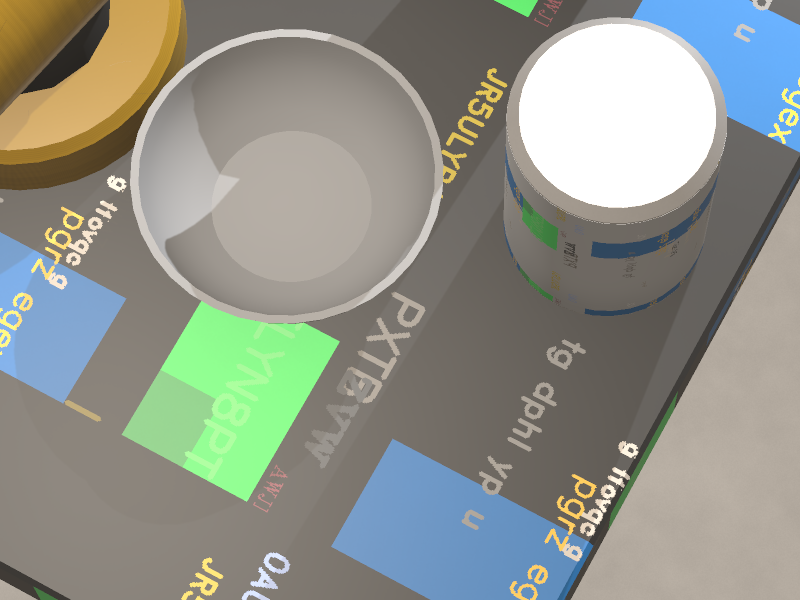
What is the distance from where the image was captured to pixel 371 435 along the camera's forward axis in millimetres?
1160

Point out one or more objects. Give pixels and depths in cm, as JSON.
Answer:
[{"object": "can", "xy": [611, 165], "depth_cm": 107.3}]

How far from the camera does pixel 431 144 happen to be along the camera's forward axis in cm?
115.4

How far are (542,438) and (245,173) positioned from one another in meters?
0.15

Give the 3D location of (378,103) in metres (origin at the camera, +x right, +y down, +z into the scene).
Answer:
(-0.008, -0.072, 1.177)

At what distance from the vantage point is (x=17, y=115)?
1164 mm

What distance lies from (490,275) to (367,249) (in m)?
0.05

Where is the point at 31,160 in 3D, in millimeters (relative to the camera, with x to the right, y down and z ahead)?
(-133, -50, 1162)

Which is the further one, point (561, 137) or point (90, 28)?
point (90, 28)

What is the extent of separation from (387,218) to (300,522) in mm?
116

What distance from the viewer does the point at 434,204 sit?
114.7 centimetres

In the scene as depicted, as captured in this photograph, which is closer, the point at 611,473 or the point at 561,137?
the point at 561,137

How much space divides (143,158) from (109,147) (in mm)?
24

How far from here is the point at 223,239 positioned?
118.0 centimetres

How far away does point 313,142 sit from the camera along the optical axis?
119.1cm

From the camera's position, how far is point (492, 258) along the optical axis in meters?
1.18

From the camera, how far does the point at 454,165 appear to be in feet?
3.91
